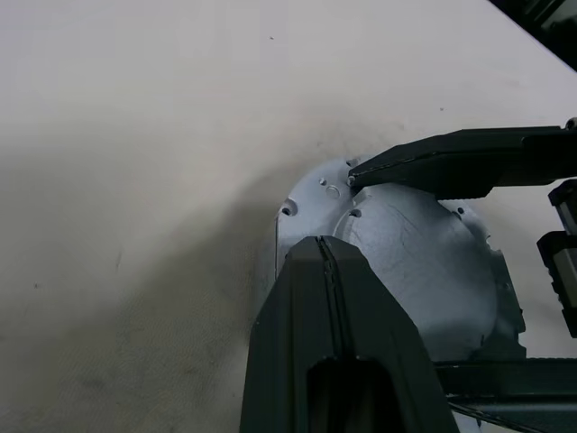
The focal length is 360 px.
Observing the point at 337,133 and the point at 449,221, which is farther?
the point at 337,133

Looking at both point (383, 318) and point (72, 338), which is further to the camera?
point (72, 338)

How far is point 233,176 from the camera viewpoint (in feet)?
0.491

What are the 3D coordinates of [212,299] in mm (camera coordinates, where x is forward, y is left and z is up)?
(121, 26, -28)

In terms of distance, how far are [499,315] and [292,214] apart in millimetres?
74

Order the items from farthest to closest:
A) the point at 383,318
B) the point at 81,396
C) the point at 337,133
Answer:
1. the point at 337,133
2. the point at 81,396
3. the point at 383,318

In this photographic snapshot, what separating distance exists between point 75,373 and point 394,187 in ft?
0.373

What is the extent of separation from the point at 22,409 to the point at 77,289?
33mm

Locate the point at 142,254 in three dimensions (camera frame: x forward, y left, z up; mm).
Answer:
(120, 49, -13)

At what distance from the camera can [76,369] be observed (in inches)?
3.85

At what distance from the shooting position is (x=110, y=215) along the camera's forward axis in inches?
4.82

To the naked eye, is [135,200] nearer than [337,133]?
Yes

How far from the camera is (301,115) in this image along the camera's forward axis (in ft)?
0.607

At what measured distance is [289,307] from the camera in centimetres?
6.4

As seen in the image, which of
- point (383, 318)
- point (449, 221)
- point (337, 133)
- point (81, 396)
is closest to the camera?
point (383, 318)

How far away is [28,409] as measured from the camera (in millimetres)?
90

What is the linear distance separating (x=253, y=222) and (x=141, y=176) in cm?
4.6

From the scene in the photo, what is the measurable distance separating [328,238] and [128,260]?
0.222 feet

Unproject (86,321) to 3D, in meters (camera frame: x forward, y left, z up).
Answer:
(0.104, 0.060, -0.031)

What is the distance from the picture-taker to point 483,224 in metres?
0.133

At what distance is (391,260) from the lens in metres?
0.110

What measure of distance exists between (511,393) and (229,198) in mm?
109

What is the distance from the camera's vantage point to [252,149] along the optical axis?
0.161 m
